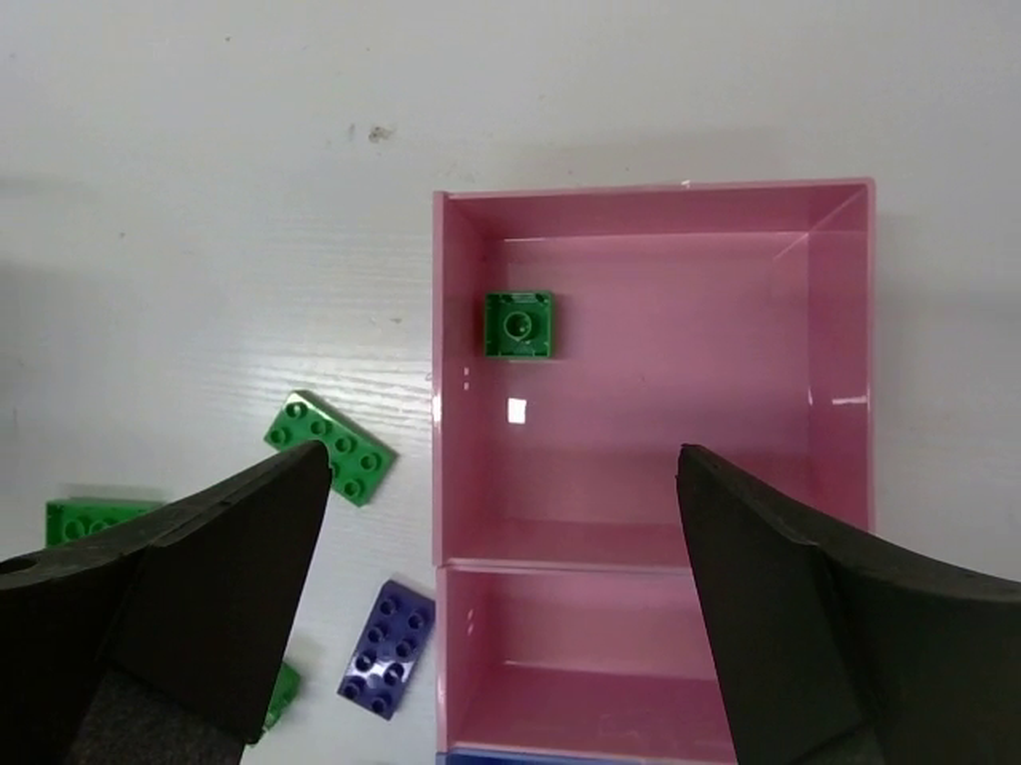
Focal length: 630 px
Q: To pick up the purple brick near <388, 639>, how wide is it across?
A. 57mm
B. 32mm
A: B
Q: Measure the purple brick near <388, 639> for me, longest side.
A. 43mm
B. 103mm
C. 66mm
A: C
